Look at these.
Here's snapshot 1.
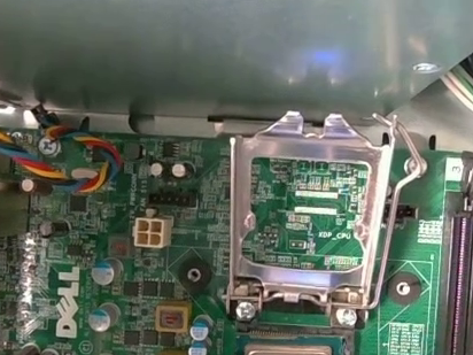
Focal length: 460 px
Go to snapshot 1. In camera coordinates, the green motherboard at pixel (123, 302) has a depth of 6.5 inches.
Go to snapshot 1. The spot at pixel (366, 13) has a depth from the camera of 2.7 inches.
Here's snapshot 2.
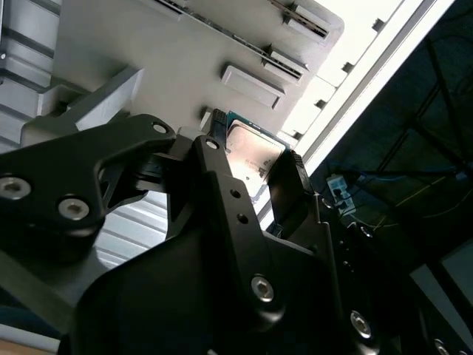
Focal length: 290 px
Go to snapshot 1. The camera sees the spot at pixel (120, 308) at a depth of 6.5 inches.
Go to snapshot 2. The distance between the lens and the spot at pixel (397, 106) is 43.4 inches.
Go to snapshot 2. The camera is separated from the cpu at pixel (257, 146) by 5.9 inches.
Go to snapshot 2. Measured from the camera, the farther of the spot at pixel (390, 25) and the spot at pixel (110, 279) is the spot at pixel (390, 25).
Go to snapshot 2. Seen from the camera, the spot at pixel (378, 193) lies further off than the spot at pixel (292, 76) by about 43.1 inches.
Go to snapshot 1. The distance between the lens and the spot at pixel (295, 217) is 6.4 inches.
